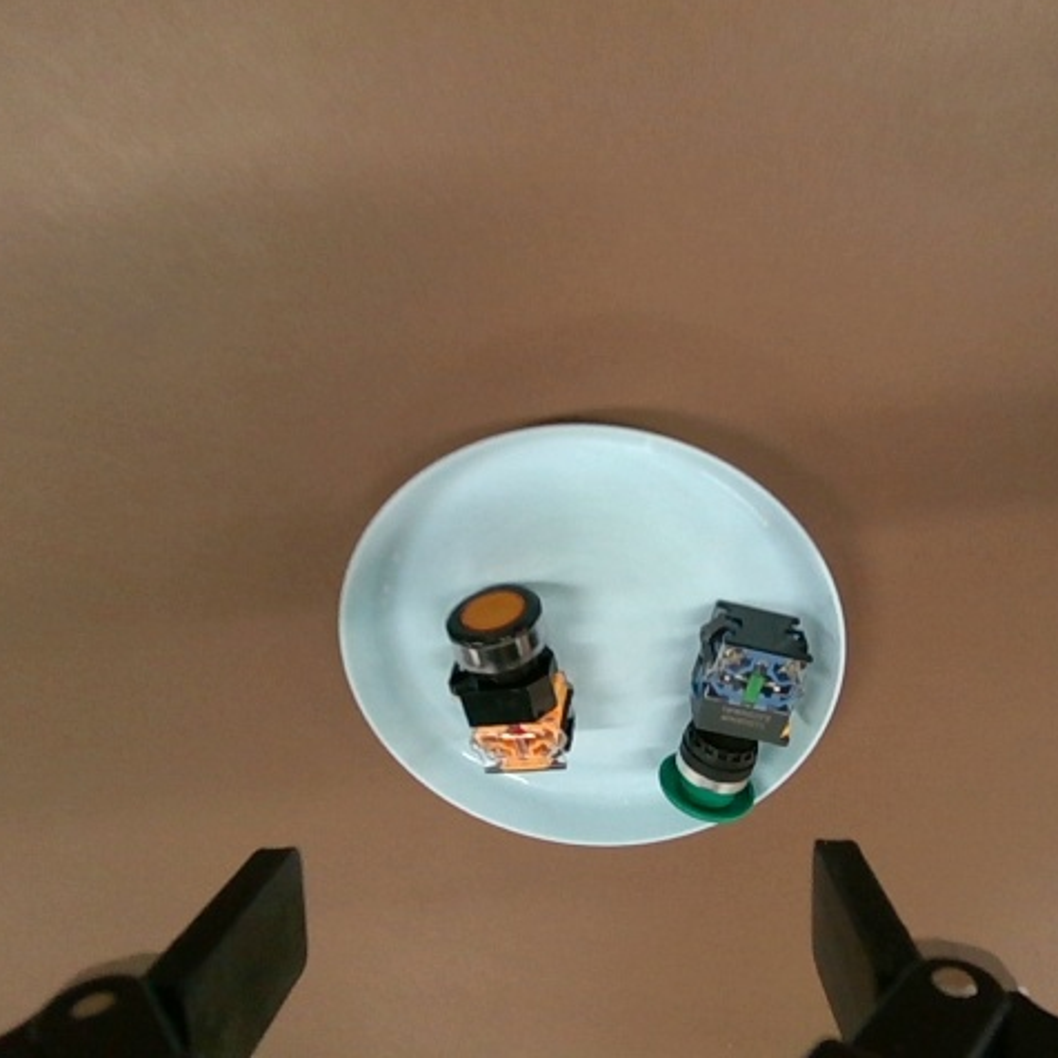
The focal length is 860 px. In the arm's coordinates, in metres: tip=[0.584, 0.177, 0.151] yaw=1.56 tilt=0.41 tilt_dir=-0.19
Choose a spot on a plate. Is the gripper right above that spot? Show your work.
Plate: at (627, 525)
Where the gripper would land: (619, 500)
Offset right in the picture ≈ 0.002 m
Offset up in the picture ≈ -0.010 m
Picture right, in the arm's axes = (cos(yaw), sin(yaw)) = (cos(1.56), sin(1.56)) = (0.011, 1.000)
Picture up, in the arm's axes = (-sin(yaw), cos(yaw)) = (-1.000, 0.011)
Move = offset right × picture right + offset up × picture up = 0.002 × (0.011, 1.000) + (-0.010) × (-1.000, 0.011) = (0.010, 0.002) m
Goal = tip + move = (0.584, 0.177) + (0.010, 0.002) = (0.594, 0.179) m
Length of the move = √(0.010² + 0.002²) = 0.010 m
Lined up (within 0.02 m)? 0.010 < 0.02, so yes
